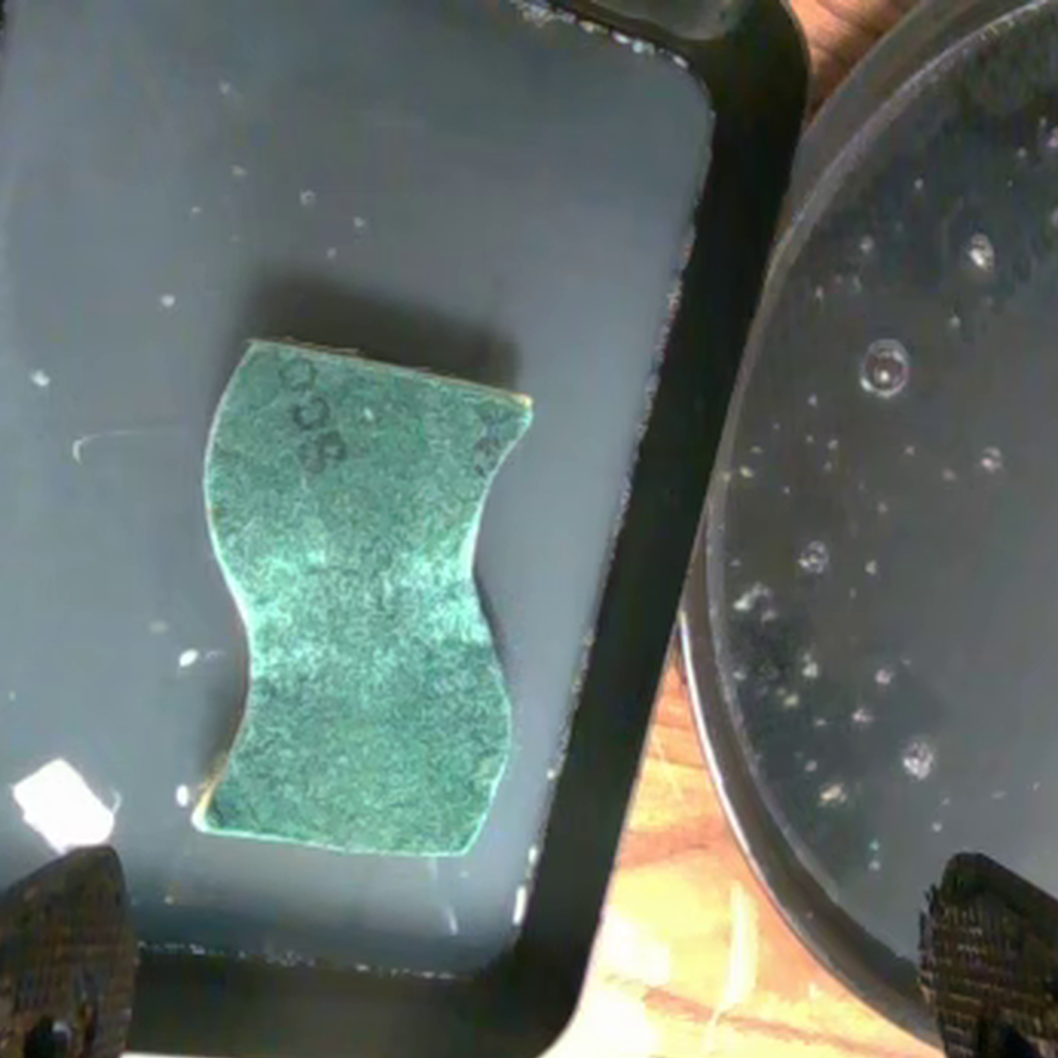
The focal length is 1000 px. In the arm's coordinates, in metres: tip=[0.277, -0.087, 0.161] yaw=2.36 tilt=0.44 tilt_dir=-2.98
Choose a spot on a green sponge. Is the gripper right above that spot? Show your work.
Green sponge: pixel (356, 597)
Where the gripper would land: (366, 632)
Error right in the image: about -0.003 m
Error up in the image: about 0.008 m
Image right, in the arm's axes = (cos(yaw), sin(yaw)) = (cos(2.36), sin(2.36)) = (-0.710, 0.704)
Image up, in the arm's axes = (-sin(yaw), cos(yaw)) = (-0.704, -0.710)
Move = error right * image right + error up * image up = -0.003 * (-0.710, 0.704) + 0.008 * (-0.704, -0.710) = (-0.004, -0.008) m
Goal = tip + move = (0.277, -0.087) + (-0.004, -0.008) = (0.273, -0.095) m
Length of the move = sqrt((-0.004)^2 + (-0.008)^2) = 0.009 m
Lined up (within 0.02 m)? 0.009 < 0.02, so yes
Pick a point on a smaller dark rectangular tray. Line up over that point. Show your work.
Smaller dark rectangular tray: pixel (4, 276)
Where the gripper would land: (366, 632)
Error right in the image: about -0.080 m
Error up in the image: about 0.081 m
Image right, in the arm's axes = (cos(yaw), sin(yaw)) = (cos(2.36), sin(2.36)) = (-0.710, 0.704)
Image up, in the arm's axes = (-sin(yaw), cos(yaw)) = (-0.704, -0.710)
Move = error right * image right + error up * image up = -0.080 * (-0.710, 0.704) + 0.081 * (-0.704, -0.710) = (0.000, -0.114) m
Goal = tip + move = (0.277, -0.087) + (0.000, -0.114) = (0.277, -0.201) m
Length of the move = sqrt(0.000^2 + (-0.114)^2) = 0.114 m
Already lined up (within 0.02 m)? 0.114 >= 0.02, so no
